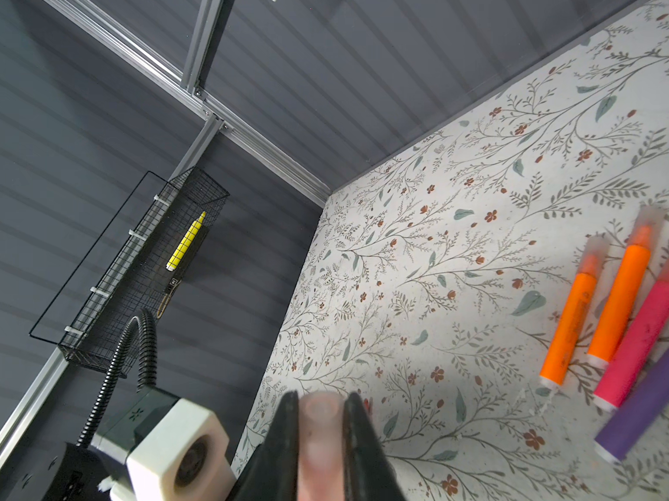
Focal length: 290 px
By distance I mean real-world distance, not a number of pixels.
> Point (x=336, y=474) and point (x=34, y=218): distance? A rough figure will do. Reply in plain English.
Taking depth into account, point (x=336, y=474) and point (x=34, y=218) are 732mm apart.
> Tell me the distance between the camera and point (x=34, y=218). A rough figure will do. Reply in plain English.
The depth of point (x=34, y=218) is 530mm.
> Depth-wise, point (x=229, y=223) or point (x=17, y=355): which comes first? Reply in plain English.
Comparing point (x=229, y=223) with point (x=17, y=355), the nearer to the camera is point (x=17, y=355).
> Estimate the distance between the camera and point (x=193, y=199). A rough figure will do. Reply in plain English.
Point (x=193, y=199) has a depth from the camera of 691mm.
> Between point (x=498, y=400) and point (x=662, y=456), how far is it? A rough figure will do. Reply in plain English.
The vector from point (x=662, y=456) to point (x=498, y=400) has a length of 103mm.
